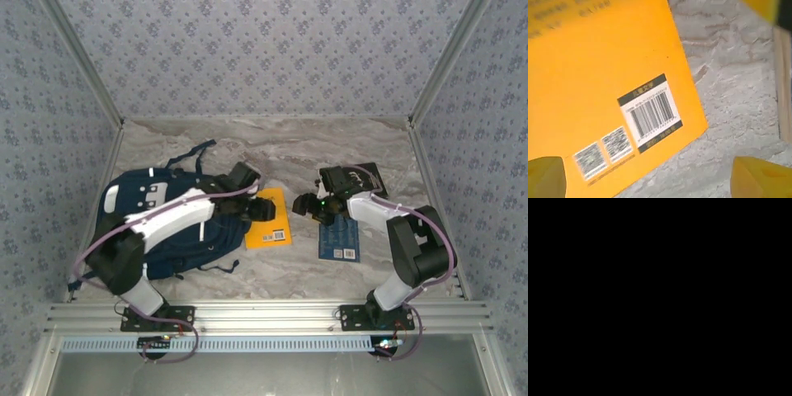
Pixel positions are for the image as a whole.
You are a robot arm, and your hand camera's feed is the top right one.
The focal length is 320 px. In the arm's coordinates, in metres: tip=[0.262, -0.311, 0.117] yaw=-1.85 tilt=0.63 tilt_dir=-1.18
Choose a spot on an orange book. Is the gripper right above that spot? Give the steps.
Orange book: pixel (542, 22)
Spot straight below the gripper: (563, 108)
Gap right in the picture ≈ -0.010 m
Gap up in the picture ≈ 0.045 m
Picture right, in the arm's axes = (cos(yaw), sin(yaw)) = (cos(-1.85), sin(-1.85)) = (-0.276, -0.961)
Picture up, in the arm's axes = (-sin(yaw), cos(yaw)) = (0.961, -0.276)
Move = gap right × picture right + gap up × picture up = -0.010 × (-0.276, -0.961) + 0.045 × (0.961, -0.276) = (0.046, -0.003) m
Goal = tip + move = (0.262, -0.311) + (0.046, -0.003) = (0.308, -0.314) m
Distance to move = √(0.046² + (-0.003)²) = 0.046 m
Lined up (within 0.02 m)? 0.046 ≥ 0.02, so no
